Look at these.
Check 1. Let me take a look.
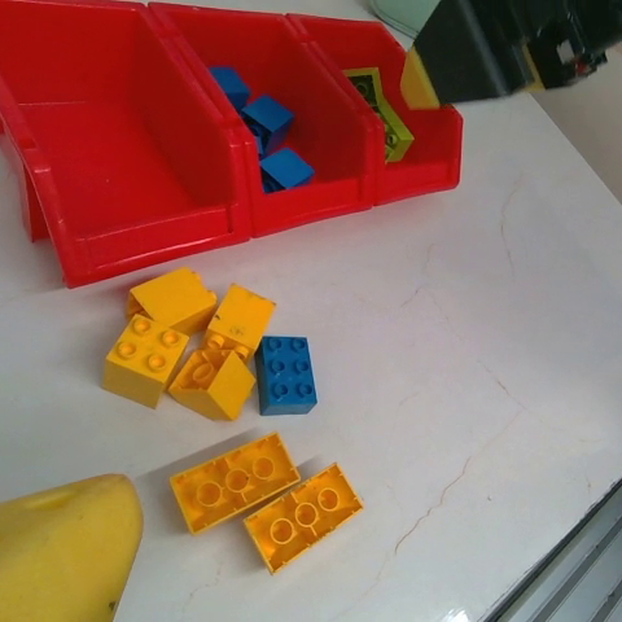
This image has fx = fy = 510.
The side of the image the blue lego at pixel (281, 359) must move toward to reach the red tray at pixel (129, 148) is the left.
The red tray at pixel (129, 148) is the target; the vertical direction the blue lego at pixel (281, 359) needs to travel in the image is up.
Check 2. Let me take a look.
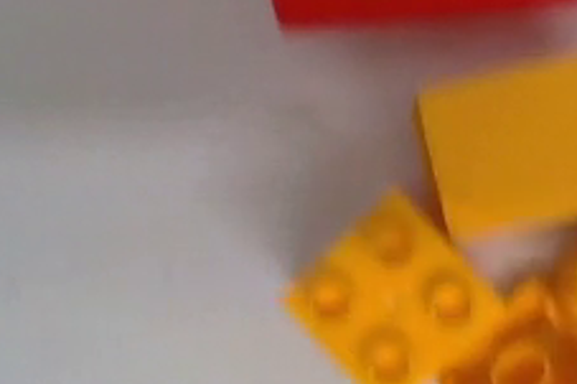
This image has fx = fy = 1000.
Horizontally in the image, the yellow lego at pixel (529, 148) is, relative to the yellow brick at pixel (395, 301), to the right.
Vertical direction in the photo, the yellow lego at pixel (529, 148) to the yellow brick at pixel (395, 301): down.
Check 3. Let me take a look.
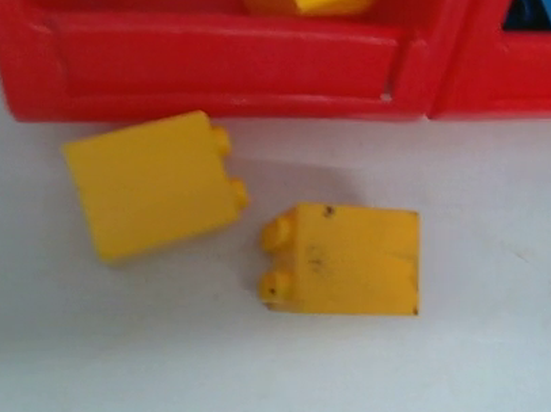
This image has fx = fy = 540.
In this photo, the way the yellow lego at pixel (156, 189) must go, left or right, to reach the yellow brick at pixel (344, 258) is right.
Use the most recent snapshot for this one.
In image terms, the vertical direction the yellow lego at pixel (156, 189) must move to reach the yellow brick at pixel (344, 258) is down.
